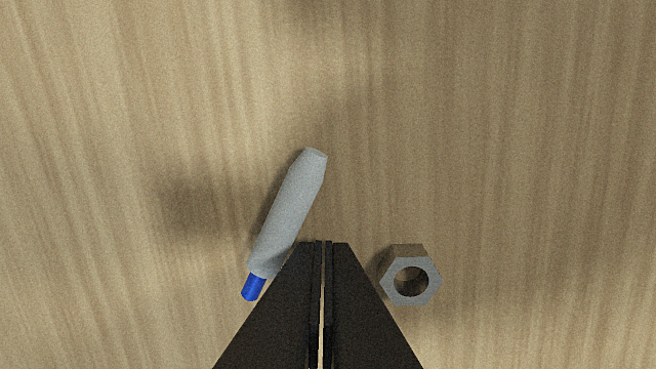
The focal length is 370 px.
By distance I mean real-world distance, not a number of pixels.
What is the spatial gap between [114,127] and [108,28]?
2.6 cm

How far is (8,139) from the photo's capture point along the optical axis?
4.07 inches

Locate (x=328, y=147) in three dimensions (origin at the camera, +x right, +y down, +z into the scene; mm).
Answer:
(0, -10, 103)

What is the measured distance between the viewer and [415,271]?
115 millimetres

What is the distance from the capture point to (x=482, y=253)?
4.46 inches

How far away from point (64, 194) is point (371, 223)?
91 millimetres

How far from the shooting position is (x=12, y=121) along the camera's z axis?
4.00 inches

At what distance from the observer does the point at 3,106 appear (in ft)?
0.329

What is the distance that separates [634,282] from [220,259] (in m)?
0.130

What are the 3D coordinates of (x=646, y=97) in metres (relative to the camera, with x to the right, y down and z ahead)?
(0.085, -0.023, 0.099)

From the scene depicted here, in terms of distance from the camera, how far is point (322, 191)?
10.7 cm

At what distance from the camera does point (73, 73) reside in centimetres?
9.8

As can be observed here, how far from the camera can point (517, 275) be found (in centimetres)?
11.6

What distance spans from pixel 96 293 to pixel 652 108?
0.172 m
